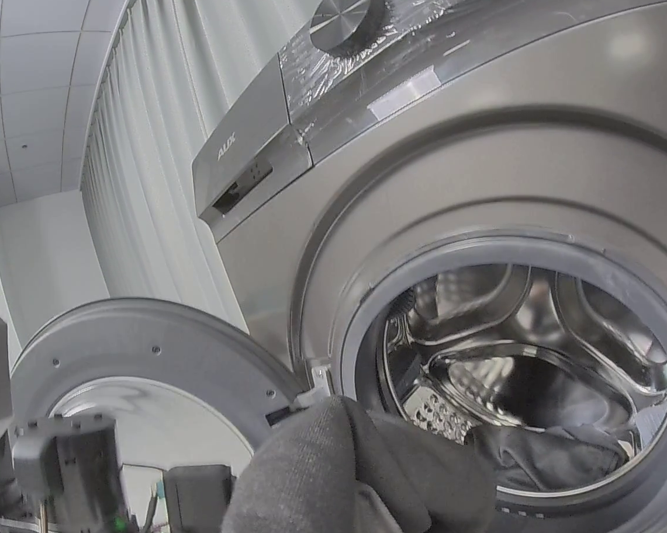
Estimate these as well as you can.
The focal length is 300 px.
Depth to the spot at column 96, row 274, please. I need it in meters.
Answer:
3.154 m
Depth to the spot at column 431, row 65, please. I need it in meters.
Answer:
0.176 m
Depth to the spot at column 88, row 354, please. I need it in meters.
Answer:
0.277 m
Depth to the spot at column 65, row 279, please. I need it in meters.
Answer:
2.889 m
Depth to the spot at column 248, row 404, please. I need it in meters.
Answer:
0.304 m
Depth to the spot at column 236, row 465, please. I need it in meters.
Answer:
0.287 m
